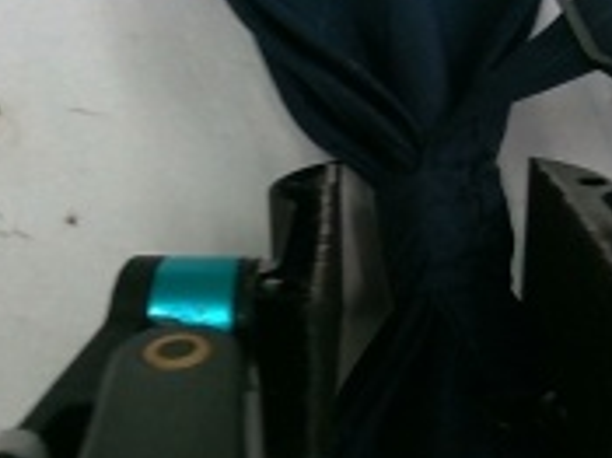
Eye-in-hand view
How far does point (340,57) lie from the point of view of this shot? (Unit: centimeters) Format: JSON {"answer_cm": 8.8}
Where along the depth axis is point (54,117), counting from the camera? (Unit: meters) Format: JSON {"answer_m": 0.117}
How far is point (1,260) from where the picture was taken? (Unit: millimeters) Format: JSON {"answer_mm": 113}
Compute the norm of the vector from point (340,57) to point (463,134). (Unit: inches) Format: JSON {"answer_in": 0.7}
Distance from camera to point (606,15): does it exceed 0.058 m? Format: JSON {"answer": true}
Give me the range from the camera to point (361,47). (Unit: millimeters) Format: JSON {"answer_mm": 90}
